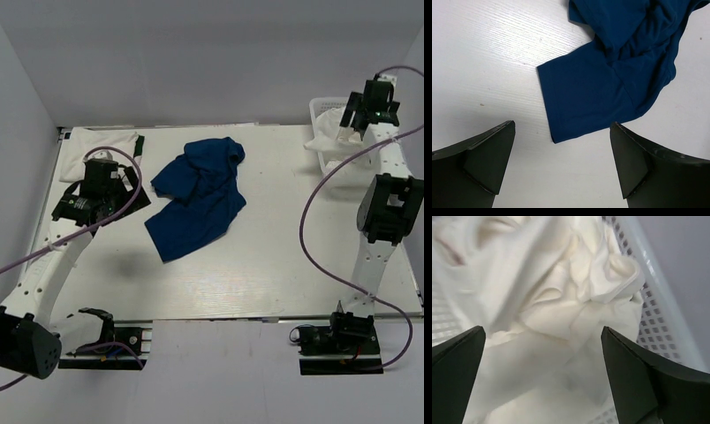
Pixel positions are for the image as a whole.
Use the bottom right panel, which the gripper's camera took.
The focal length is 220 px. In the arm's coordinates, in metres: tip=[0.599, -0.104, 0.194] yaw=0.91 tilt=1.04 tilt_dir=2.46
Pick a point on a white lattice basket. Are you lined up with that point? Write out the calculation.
White lattice basket: pixel (652, 315)
Spot straight below the gripper: (542, 334)
Error right in the picture ≈ 0.123 m
Error up in the picture ≈ 0.023 m
Picture right, in the arm's axes = (cos(yaw), sin(yaw)) = (cos(0.91), sin(0.91)) = (0.614, 0.790)
Picture up, in the arm's axes = (-sin(yaw), cos(yaw)) = (-0.790, 0.614)
Move = error right · picture right + error up · picture up = 0.123 · (0.614, 0.790) + 0.023 · (-0.790, 0.614) = (0.057, 0.111) m
Goal = tip + move = (0.599, -0.104) + (0.057, 0.111) = (0.656, 0.007) m
Distance to move = √(0.057² + 0.111²) = 0.125 m
Lined up (within 0.02 m)? 0.125 ≥ 0.02, so no
